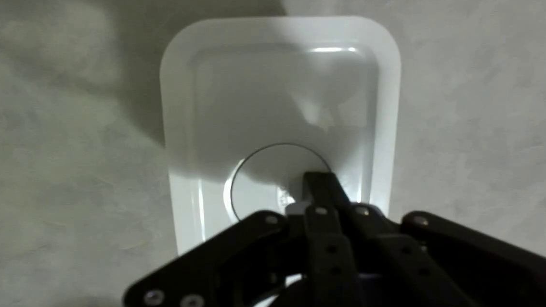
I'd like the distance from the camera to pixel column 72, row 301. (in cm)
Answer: 36.3
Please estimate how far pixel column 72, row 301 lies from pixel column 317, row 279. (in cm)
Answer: 37.7
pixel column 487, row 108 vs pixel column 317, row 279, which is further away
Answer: pixel column 487, row 108
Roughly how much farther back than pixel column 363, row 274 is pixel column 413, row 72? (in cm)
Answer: 22.8
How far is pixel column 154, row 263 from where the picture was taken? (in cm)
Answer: 36.1
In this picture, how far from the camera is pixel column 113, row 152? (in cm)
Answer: 31.9
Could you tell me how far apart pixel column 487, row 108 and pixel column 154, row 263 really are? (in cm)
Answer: 36.5
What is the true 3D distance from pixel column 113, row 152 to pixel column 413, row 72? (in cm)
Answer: 28.4
